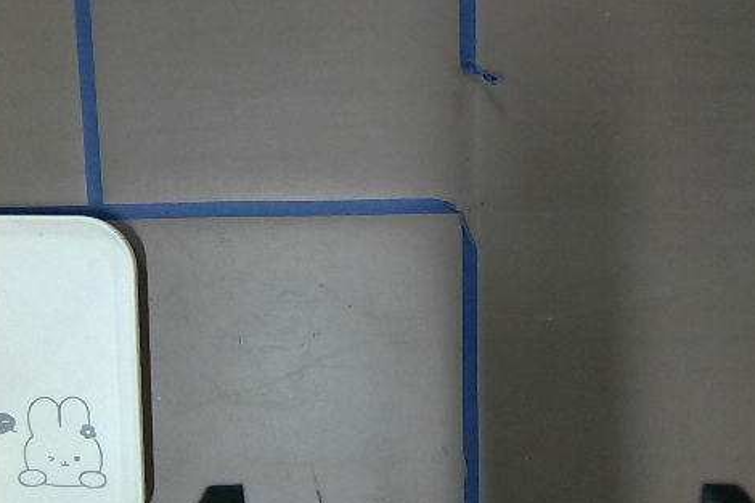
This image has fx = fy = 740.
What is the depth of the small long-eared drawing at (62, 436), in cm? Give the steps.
Real size ~ 5.9 cm
Endpoints: (61, 485), (63, 400)
Apparent size = sqrt((63 - 61)**2 + (485 - 400)**2) = 85 px
Distance = focal length * real size / apparent size = 740 * 5.9 / 85 = 51.4 cm
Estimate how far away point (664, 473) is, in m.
0.493
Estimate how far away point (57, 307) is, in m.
0.485
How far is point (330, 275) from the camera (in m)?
0.481
